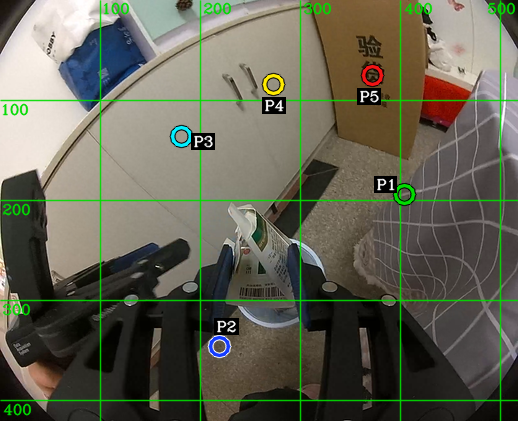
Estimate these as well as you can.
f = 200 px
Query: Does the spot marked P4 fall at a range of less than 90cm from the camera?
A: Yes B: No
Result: A
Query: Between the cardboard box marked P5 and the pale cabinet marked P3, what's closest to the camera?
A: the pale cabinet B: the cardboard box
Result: A
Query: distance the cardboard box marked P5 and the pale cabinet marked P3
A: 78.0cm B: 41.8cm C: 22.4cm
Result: A
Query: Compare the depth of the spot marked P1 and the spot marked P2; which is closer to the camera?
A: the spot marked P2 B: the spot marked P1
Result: B
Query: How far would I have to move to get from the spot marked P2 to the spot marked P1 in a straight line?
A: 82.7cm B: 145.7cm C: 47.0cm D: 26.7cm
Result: A
